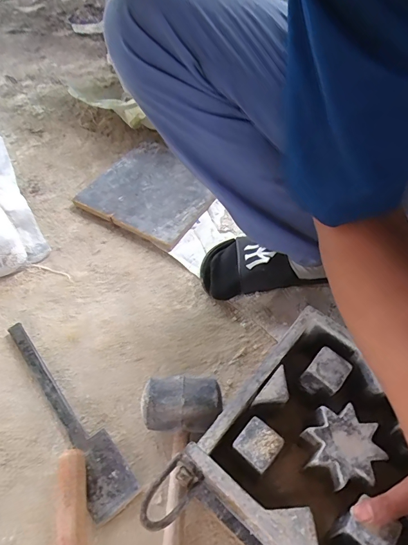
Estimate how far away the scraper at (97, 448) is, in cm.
51.5
